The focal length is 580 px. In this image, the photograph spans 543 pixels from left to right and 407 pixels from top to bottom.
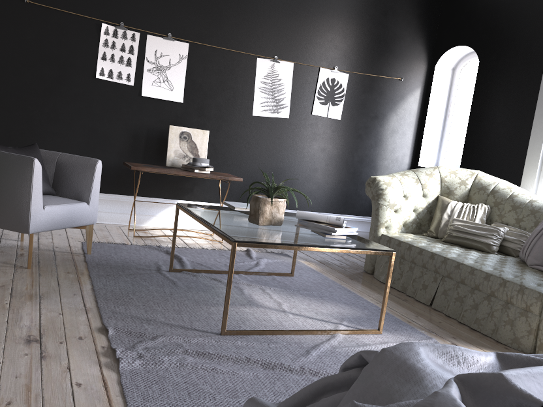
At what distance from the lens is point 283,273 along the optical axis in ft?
16.3

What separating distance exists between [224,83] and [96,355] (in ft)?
14.5

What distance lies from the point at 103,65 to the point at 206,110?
1191 millimetres

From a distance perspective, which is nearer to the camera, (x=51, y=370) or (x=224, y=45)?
(x=51, y=370)

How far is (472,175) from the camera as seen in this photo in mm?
5687

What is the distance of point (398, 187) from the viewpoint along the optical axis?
561cm

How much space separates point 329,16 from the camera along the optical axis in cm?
705

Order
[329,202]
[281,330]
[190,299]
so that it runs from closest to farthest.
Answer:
[281,330]
[190,299]
[329,202]

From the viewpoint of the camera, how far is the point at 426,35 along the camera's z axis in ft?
24.9

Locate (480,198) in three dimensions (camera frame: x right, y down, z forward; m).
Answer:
(2.02, -0.05, 5.54)

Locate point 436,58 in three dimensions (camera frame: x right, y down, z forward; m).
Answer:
(2.15, -1.89, 7.59)

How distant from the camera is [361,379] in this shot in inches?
46.4

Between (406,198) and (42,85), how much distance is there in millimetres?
3843

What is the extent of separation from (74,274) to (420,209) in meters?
3.27

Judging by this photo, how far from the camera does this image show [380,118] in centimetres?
751

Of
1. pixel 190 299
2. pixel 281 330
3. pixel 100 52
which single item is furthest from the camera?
pixel 100 52

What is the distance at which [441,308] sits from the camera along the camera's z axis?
14.7 feet

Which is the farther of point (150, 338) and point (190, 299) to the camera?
point (190, 299)

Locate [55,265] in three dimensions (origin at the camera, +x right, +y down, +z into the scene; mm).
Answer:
(-1626, 466, 4380)

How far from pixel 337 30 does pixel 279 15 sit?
763 millimetres

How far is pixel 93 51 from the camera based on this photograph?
6.13 metres

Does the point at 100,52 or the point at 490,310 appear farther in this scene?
the point at 100,52

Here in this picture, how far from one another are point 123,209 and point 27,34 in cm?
198
